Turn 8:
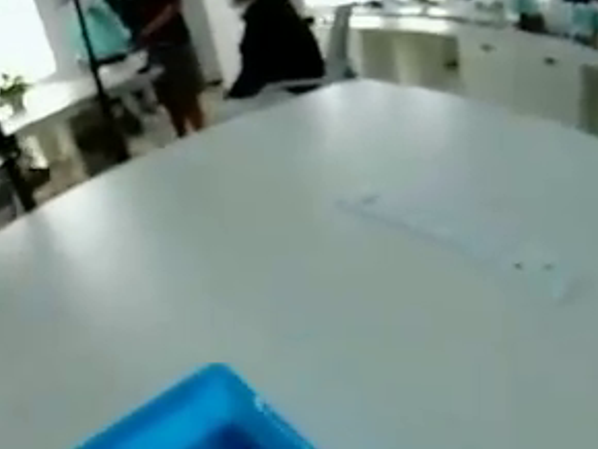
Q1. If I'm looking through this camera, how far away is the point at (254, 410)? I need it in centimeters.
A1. 23.7

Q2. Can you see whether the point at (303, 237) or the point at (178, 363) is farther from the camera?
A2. point at (303, 237)

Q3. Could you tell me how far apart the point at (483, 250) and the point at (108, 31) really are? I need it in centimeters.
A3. 177.0

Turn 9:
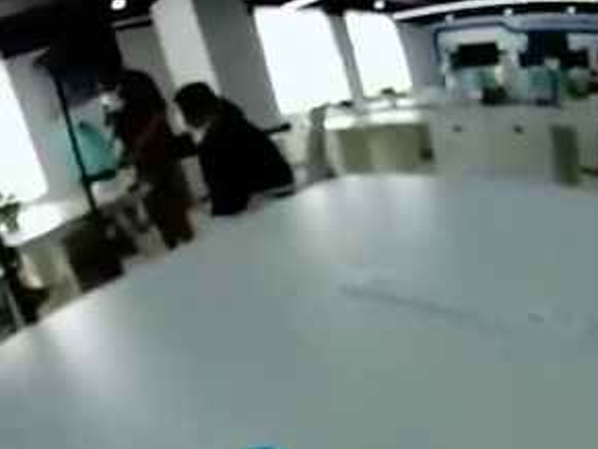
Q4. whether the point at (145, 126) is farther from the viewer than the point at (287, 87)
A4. no

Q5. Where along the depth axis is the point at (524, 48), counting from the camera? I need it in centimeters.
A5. 439.1

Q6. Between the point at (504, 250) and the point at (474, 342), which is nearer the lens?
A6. point at (474, 342)

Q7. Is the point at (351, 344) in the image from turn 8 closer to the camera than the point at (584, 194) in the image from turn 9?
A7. yes

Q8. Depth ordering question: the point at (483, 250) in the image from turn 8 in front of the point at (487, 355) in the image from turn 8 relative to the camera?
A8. no

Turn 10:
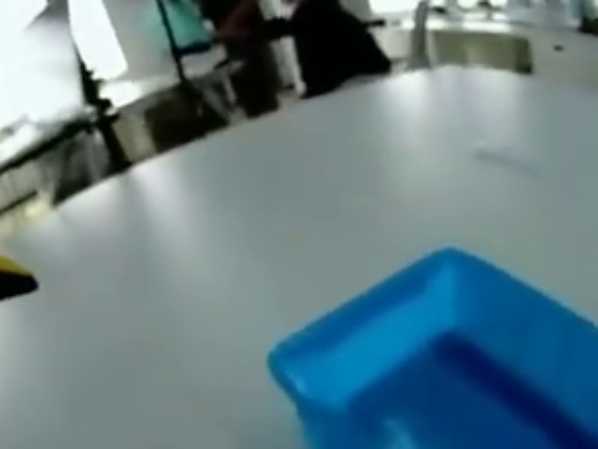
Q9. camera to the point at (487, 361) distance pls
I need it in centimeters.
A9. 21.4

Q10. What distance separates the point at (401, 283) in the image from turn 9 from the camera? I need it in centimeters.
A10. 52.7

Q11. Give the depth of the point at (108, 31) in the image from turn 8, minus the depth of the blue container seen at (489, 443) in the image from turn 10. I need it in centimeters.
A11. 145.4

